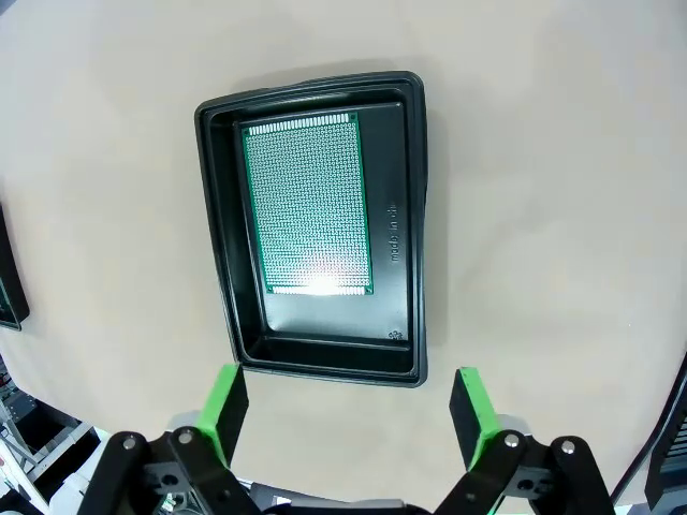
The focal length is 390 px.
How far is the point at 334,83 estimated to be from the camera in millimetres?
192

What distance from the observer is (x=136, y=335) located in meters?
0.341

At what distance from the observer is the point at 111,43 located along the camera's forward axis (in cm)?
24.5

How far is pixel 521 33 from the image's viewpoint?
181 mm

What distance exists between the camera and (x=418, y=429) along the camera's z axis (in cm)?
29.2

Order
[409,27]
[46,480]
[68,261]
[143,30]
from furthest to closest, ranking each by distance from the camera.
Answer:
[46,480]
[68,261]
[143,30]
[409,27]

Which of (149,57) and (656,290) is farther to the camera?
(149,57)

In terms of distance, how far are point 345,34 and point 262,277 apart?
17.7 centimetres

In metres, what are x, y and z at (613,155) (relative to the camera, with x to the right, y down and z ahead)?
(0.168, -0.071, 0.190)

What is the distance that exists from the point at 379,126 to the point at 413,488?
0.312 m

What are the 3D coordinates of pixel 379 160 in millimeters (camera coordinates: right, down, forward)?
(22, -67, 229)

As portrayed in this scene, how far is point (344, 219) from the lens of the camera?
0.812ft

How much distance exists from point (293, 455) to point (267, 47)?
0.348m

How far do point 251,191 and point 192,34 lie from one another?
130 mm

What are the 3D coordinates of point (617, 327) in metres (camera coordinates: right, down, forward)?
(0.196, 0.042, 0.222)

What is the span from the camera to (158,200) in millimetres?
282

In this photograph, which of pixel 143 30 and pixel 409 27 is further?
pixel 143 30

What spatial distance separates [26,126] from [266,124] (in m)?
0.315

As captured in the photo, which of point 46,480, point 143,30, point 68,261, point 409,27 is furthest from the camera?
point 46,480

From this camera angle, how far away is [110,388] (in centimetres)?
39.1

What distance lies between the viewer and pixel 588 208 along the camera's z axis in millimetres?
205

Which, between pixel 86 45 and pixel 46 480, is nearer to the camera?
pixel 86 45

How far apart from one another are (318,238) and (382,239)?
1.72 inches
